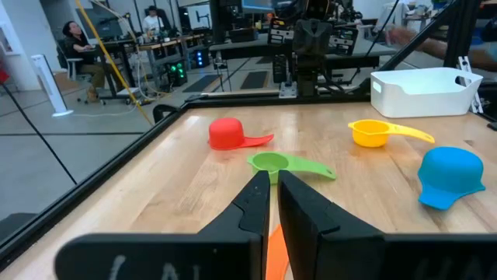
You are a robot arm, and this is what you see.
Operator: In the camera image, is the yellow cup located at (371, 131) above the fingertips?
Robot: Yes.
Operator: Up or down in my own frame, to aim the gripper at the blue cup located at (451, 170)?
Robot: In gripper coordinates, the vertical direction toward the blue cup located at (451, 170) is down.
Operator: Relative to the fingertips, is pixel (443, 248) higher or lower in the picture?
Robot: In the picture, pixel (443, 248) appears lower than the fingertips.
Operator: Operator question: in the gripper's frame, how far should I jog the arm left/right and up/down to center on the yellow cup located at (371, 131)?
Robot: Shift 21.5 cm to the right and 8.5 cm down.
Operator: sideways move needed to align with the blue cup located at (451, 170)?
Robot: 25.5 cm to the right, more or less.
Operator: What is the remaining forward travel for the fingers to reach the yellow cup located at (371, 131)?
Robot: Approximately 35.2 cm.
